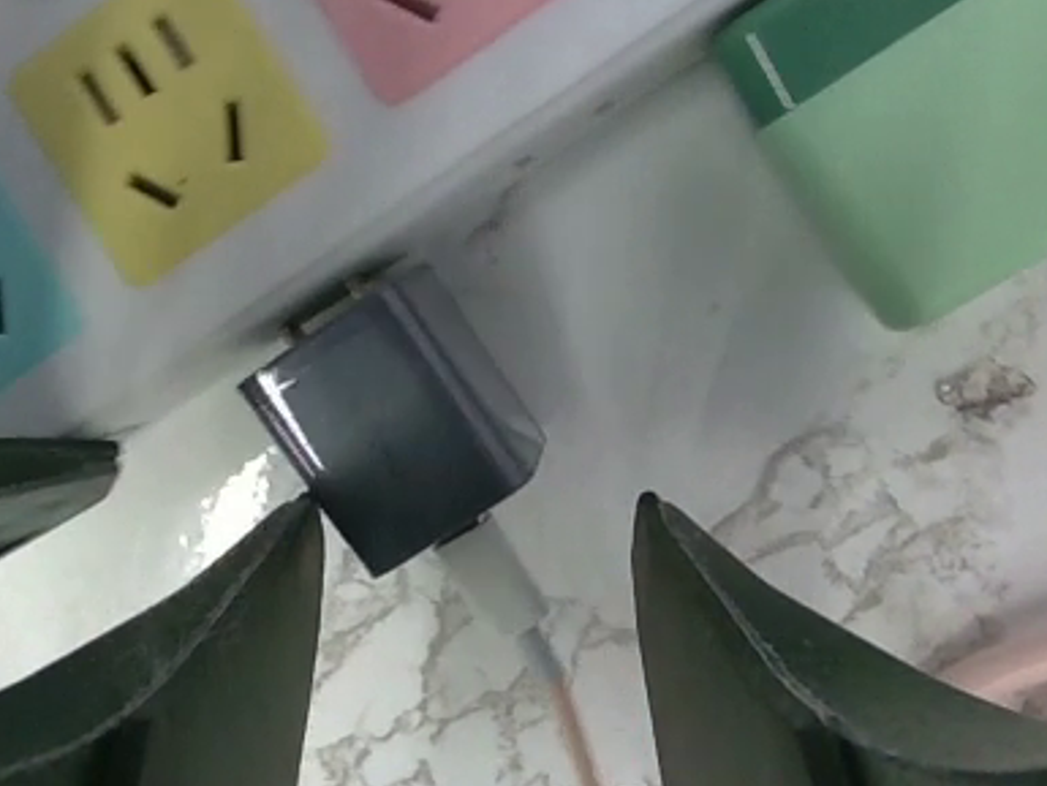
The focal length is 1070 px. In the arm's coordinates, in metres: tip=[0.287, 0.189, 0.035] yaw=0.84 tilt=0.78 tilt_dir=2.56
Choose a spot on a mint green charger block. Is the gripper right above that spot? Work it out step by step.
Mint green charger block: at (945, 85)
Where the gripper would land: (476, 528)
Error right in the picture ≈ 0.057 m
Error up in the picture ≈ 0.056 m
Picture right, in the arm's axes = (cos(yaw), sin(yaw)) = (cos(0.84), sin(0.84)) = (0.667, 0.745)
Picture up, in the arm's axes = (-sin(yaw), cos(yaw)) = (-0.745, 0.667)
Move = error right × picture right + error up × picture up = 0.057 × (0.667, 0.745) + 0.056 × (-0.745, 0.667) = (-0.004, 0.080) m
New position = tip + move = (0.287, 0.189) + (-0.004, 0.080) = (0.283, 0.269) m
Distance to move = √((-0.004)² + 0.080²) = 0.080 m
Lined up (within 0.02 m)? 0.080 ≥ 0.02, so no
